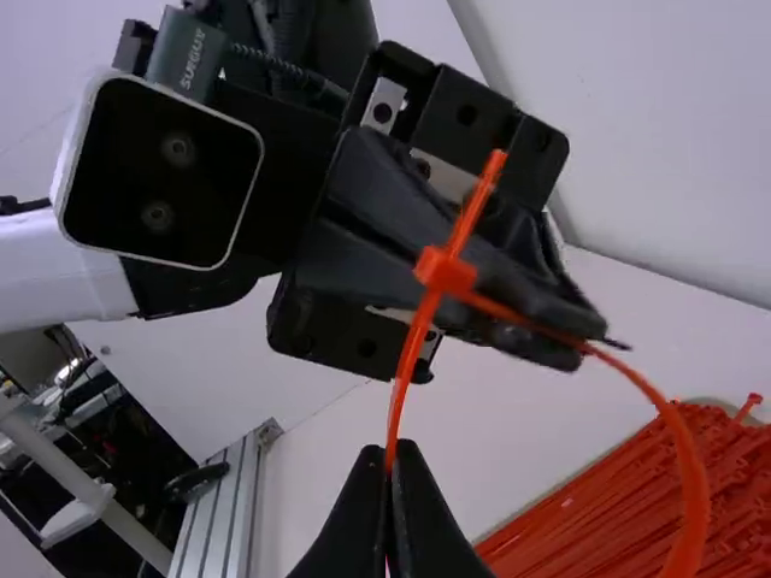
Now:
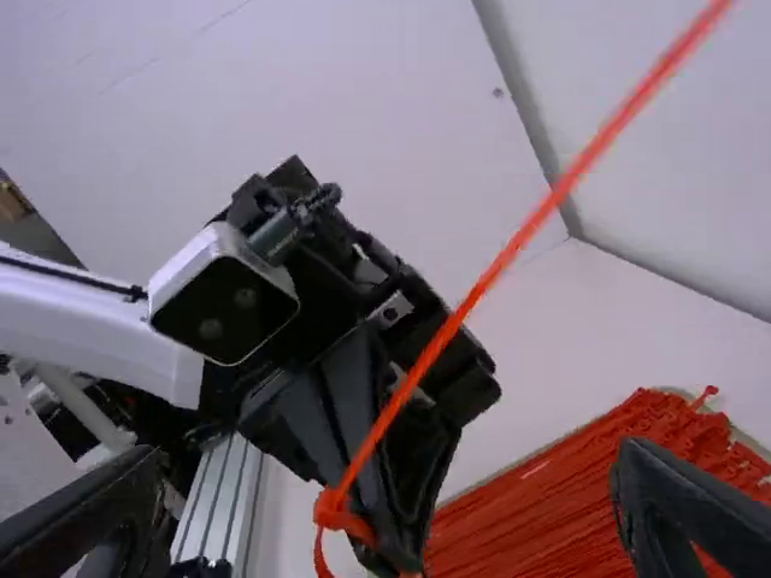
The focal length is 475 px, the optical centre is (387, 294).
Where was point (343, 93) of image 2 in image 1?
hidden
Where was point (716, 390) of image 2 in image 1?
[760, 398]
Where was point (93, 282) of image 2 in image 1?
moved
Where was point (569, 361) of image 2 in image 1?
[584, 376]
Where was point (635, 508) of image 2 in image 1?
on the gripper
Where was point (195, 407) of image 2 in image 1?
moved
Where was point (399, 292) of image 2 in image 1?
moved
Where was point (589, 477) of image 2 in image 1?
[632, 508]
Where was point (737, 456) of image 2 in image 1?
out of view
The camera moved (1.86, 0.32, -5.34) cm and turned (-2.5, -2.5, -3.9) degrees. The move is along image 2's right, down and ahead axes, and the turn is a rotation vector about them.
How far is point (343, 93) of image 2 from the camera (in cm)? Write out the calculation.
Same point in image 1: hidden, so can't triangulate
Depth by eye: about 75.1 cm
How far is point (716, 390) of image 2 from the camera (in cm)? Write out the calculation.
Same point in image 1: (760, 398)
Lens distortion: small
With the camera's turn undone = (760, 398) rotated by (2.5, 2.5, 3.9) degrees = (783, 406)
Disparity in x = 783 - 716 = 67 px
Pixels from centre = 783 - 387 = 396 px
Depth = (focal length * move right - pixels from centre * move ahead) / disparity = (475 * 1.86 - 396 * (-5.34)) / 67 = (883.5 - (-2114.64)) / 67 = 2998.14 / 67 = 44.7 cm
